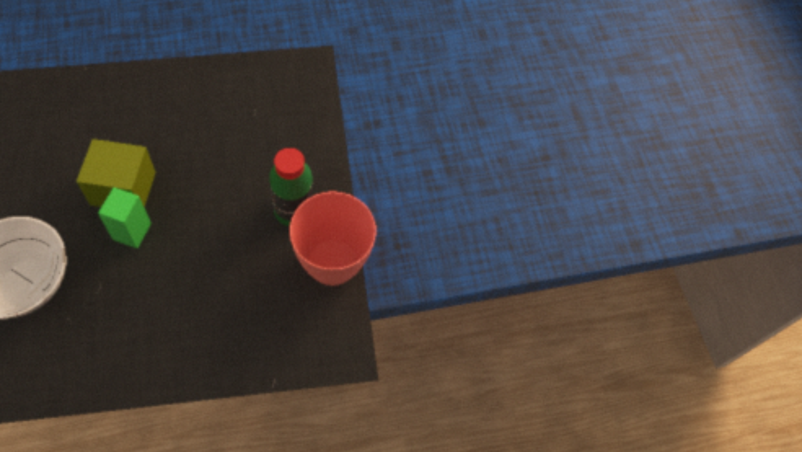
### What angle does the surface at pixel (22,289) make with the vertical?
90°

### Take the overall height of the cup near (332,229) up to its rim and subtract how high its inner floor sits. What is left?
0.082 metres

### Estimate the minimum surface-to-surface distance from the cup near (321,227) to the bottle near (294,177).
0.015 metres

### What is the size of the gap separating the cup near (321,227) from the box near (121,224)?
0.168 metres

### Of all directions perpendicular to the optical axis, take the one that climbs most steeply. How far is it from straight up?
64°

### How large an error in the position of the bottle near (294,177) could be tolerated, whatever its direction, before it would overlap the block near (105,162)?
0.146 metres

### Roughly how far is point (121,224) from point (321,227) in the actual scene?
0.212 metres

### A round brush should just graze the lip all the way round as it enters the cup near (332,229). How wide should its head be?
0.084 metres

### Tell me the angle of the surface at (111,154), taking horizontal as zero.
0°

